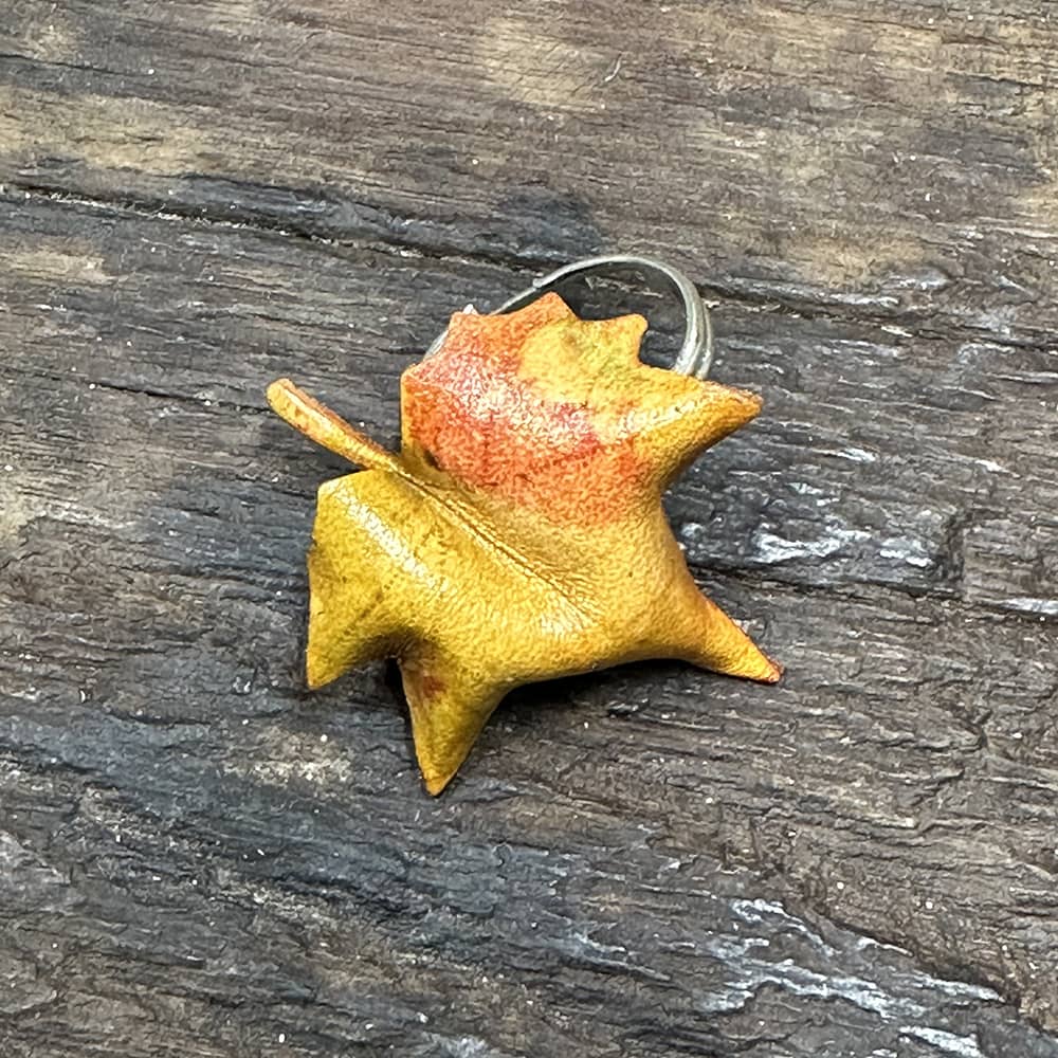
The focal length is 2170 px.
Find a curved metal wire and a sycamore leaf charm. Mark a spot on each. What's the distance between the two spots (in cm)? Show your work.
Curved metal wire: at (650, 271), depth ~ 16.9 cm
Sycamore leaf charm: at (513, 522), depth ~ 15.5 cm
Offset across the image ~ 2.2 cm
Depth offset = 16.9 - 15.5 = 1.4 cm
Total distance = sqrt(offset across the image**2 + depth offset**2) = sqrt(2.2**2 + 1.4**2) = 2.6 cm
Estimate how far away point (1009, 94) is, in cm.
18.0
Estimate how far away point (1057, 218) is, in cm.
17.7
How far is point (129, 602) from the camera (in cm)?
16.7
